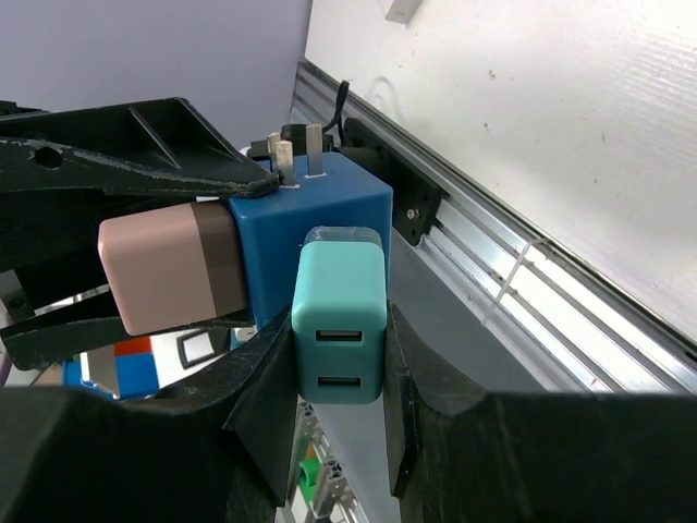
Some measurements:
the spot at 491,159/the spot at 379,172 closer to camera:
spot at 491,159
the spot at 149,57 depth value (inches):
22.7
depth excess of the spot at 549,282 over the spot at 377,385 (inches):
9.6
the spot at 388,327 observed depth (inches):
4.5
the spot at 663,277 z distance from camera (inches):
10.0
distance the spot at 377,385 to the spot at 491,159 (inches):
12.7
